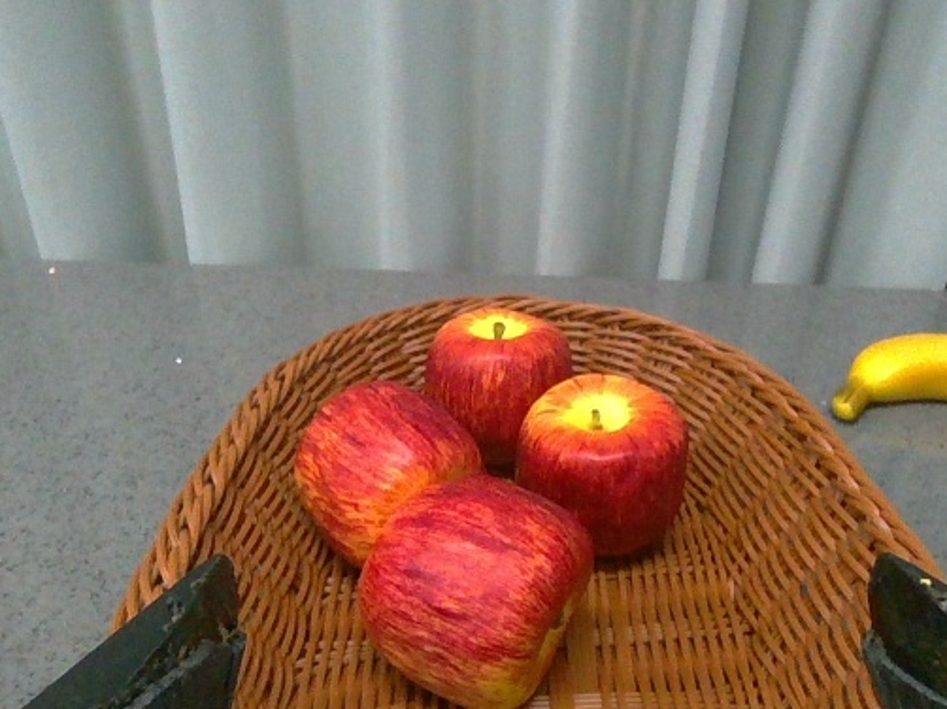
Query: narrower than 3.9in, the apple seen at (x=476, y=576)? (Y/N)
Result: Y.
